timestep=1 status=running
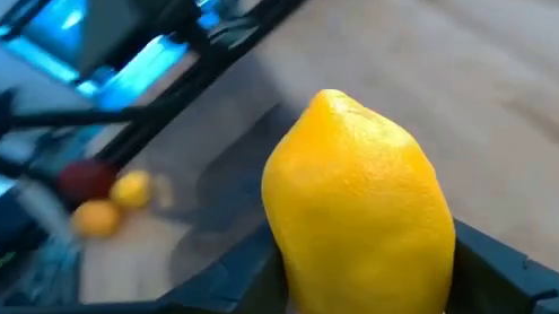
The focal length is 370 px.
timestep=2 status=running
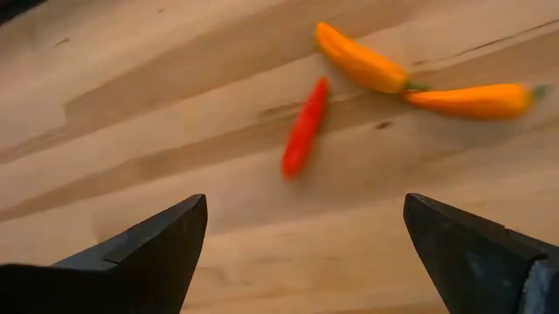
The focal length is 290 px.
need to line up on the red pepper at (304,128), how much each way 0.0 centimetres to the left, 1.7 centimetres up.
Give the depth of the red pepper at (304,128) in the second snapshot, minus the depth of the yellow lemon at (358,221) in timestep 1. 7.3 centimetres.
